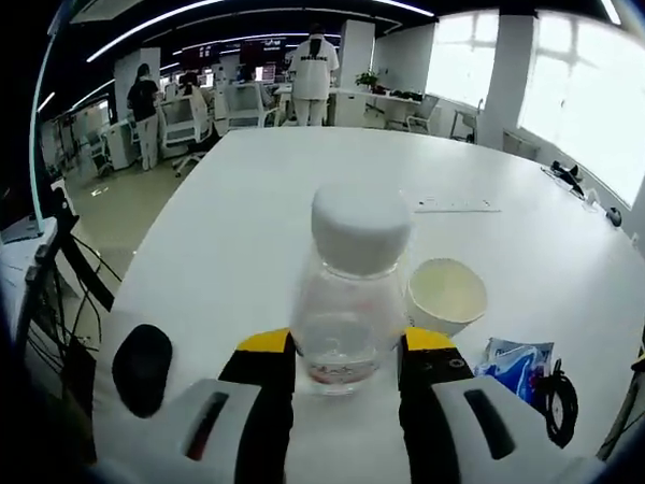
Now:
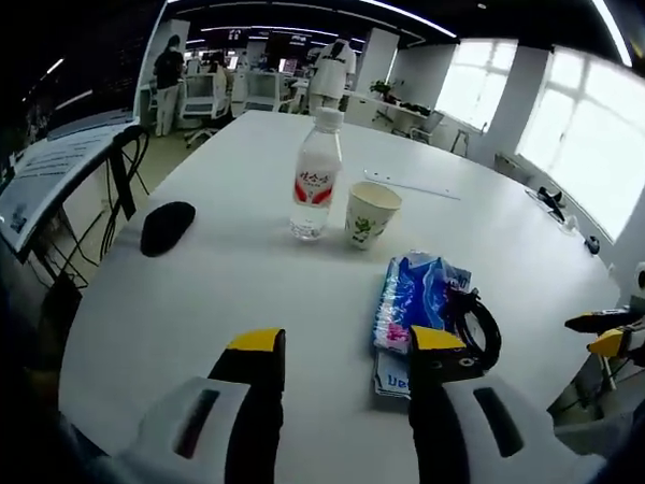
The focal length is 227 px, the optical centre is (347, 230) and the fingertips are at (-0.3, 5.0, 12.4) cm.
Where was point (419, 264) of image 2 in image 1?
[509, 365]
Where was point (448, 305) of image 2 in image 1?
[535, 395]
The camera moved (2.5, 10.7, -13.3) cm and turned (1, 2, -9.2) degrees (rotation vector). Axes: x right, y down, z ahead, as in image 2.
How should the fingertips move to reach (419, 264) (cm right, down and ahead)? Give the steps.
In image 1: (509, 365)
Lens distortion: too large to triangulate
Depth by eye ≈ 27.8 cm
Right of the camera ≈ 9.3 cm
Down from the camera ≈ 4.3 cm
Offset = (right, down, depth) - fingertips = (9.3, 4.3, 27.8) - (-0.3, 5.0, 12.4) = (9.6, -0.7, 15.4) cm
Would closing now pinch that exact spot? no
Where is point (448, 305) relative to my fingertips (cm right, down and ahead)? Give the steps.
In image 1: (535, 395)
Lens distortion: too large to triangulate
Depth by eye ≈ 25.3 cm
Right of the camera ≈ 12.7 cm
Down from the camera ≈ 9.5 cm
Offset = (right, down, depth) - fingertips = (12.7, 9.5, 25.3) - (-0.3, 5.0, 12.4) = (13.0, 4.5, 12.9) cm
Would closing now pinch that exact spot? no
